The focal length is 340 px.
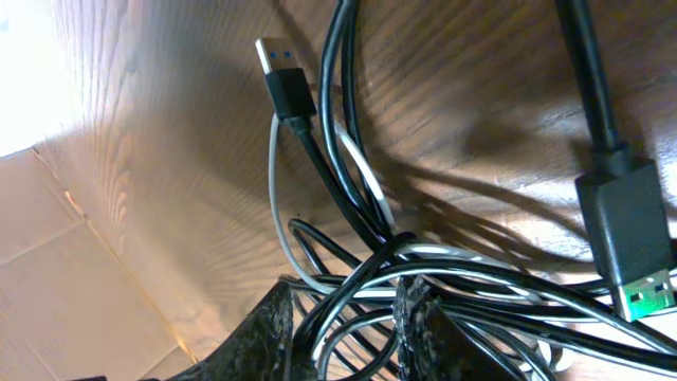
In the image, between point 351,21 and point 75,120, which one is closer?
point 351,21

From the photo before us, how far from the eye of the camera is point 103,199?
56.0cm

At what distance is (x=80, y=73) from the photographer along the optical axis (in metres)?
0.313

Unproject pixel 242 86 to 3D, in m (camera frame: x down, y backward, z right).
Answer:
(-0.049, -0.165, -0.045)

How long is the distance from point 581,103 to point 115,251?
3.070ft

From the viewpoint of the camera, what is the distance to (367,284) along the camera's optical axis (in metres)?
0.114

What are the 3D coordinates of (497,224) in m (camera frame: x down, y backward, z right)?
(0.012, -0.114, 0.054)

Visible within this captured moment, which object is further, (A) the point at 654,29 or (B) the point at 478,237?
(B) the point at 478,237

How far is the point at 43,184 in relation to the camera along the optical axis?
2.640 feet

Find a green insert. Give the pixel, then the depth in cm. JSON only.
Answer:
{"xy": [646, 296], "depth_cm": 8.6}

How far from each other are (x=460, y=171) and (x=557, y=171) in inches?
1.09

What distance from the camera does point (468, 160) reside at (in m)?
0.109

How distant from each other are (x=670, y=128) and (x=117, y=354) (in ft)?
3.232

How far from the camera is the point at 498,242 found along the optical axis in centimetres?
11.7

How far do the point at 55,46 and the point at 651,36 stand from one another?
1.406ft

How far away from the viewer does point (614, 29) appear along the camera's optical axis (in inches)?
2.83

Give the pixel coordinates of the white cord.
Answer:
(273, 201)

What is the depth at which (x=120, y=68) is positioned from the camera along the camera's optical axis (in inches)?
9.83

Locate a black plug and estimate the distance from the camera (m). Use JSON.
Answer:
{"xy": [277, 64], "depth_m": 0.113}

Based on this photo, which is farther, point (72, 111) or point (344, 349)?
point (72, 111)
